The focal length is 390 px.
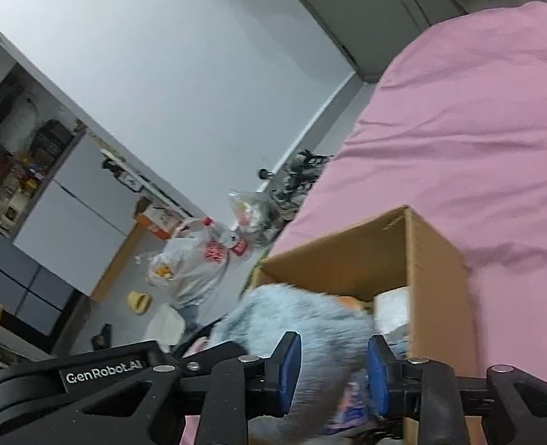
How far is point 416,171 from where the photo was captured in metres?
0.410

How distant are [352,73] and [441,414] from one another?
70.62 inches

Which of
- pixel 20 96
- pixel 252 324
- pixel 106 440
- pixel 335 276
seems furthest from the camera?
pixel 20 96

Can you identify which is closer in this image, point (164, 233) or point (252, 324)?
point (252, 324)

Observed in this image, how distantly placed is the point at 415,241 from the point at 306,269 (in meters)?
0.122

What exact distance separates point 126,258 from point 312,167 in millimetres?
1633

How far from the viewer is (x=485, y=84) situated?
40.3cm

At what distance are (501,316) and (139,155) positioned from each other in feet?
4.141

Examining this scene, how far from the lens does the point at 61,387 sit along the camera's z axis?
11.4 cm

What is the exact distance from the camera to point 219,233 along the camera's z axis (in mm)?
1407

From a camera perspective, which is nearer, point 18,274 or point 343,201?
point 343,201

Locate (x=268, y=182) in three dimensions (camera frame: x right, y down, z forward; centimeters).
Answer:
(-2.1, -15.6, 152.4)

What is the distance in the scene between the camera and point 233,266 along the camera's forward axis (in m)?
1.491

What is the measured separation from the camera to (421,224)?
0.249 meters

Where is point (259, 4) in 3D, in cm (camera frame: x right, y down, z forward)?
(-8.3, -86.6, 139.6)

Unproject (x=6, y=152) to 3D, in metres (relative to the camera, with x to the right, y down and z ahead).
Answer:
(-1.984, -0.536, 2.356)

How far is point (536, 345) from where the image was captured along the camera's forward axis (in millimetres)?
214

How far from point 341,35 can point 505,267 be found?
1.529 metres

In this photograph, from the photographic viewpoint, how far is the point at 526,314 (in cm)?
23.3

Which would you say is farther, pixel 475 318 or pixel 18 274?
pixel 18 274

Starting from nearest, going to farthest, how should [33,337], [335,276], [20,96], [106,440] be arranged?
[106,440] → [335,276] → [20,96] → [33,337]

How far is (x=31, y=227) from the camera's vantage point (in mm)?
2131

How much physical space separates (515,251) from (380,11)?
1.319m
